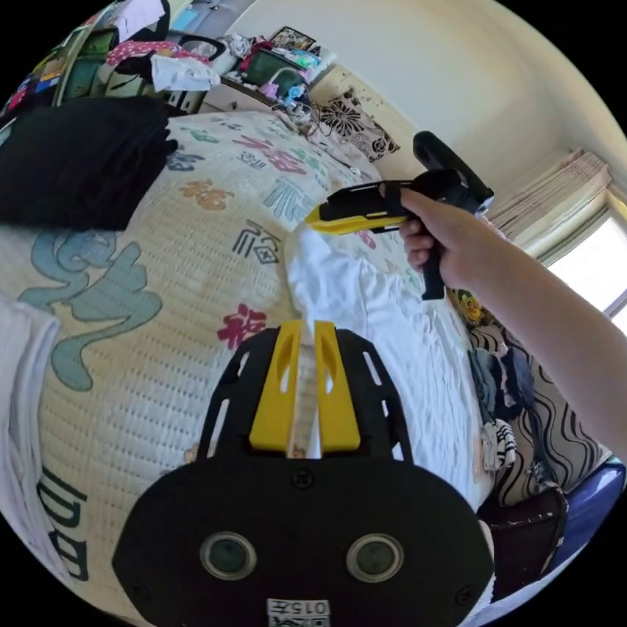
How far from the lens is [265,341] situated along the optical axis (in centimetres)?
10.1

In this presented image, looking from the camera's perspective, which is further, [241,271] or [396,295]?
[396,295]

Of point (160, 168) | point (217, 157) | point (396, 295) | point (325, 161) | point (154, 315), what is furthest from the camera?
point (325, 161)

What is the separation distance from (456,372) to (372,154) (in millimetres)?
1519

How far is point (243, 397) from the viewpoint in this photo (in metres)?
0.073

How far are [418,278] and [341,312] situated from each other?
0.494m

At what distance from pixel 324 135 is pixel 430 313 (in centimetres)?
113.5

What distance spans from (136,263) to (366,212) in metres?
0.220

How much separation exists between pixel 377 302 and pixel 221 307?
0.890 ft

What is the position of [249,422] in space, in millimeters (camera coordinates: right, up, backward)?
(-22, -38, -64)

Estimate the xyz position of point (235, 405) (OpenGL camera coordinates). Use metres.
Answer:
(-0.029, -0.034, -0.070)

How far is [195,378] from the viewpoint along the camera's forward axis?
0.441ft

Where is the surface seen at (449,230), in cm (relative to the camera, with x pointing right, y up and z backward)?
(11.4, 6.9, -14.4)

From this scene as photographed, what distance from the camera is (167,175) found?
19.2 centimetres

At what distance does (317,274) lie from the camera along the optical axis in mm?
274

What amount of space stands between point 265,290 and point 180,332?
0.096 metres

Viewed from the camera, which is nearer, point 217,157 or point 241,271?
point 241,271

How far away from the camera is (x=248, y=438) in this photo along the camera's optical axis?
0.201 feet

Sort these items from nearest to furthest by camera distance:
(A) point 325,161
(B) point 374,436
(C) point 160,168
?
(B) point 374,436
(C) point 160,168
(A) point 325,161

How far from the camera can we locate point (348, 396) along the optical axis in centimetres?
7.6

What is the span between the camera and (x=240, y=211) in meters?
0.244

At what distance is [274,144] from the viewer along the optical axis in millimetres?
486

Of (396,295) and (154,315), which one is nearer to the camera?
(154,315)
